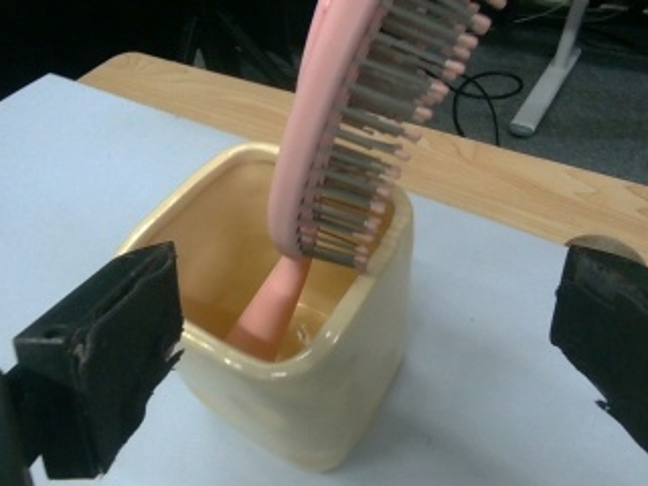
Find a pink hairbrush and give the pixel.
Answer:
(349, 130)

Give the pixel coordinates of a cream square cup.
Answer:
(298, 343)

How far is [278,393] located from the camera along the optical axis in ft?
0.391

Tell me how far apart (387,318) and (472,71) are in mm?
1548

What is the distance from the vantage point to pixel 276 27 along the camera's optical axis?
1334 millimetres

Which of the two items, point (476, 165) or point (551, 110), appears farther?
point (551, 110)

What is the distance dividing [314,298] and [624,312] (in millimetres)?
173

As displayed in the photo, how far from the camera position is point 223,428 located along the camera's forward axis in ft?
0.701

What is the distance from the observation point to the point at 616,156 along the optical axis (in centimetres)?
115.7

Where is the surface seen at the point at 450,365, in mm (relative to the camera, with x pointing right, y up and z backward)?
(64, -62, -222)

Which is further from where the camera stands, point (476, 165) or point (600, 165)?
point (600, 165)

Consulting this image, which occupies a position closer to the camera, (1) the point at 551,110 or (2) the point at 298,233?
(2) the point at 298,233

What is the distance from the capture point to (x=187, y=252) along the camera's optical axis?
0.172 metres

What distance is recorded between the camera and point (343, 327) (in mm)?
119

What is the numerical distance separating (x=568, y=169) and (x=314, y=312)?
0.229 meters

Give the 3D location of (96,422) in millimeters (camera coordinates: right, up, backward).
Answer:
(-33, -26, -63)

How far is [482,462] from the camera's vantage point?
193 mm

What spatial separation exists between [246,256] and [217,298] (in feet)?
0.075

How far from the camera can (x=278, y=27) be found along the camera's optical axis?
1331 millimetres
